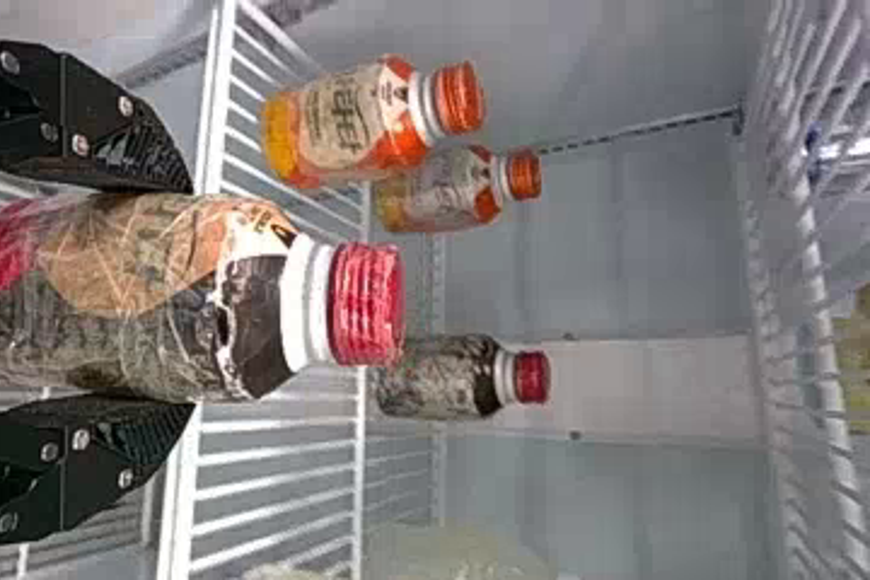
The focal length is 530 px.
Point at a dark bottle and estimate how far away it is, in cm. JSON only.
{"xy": [455, 378], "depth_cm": 37.2}
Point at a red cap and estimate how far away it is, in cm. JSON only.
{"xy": [378, 344], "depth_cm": 13.0}
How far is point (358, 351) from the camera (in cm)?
13.2
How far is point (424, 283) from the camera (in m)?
0.56
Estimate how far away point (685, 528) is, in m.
0.43
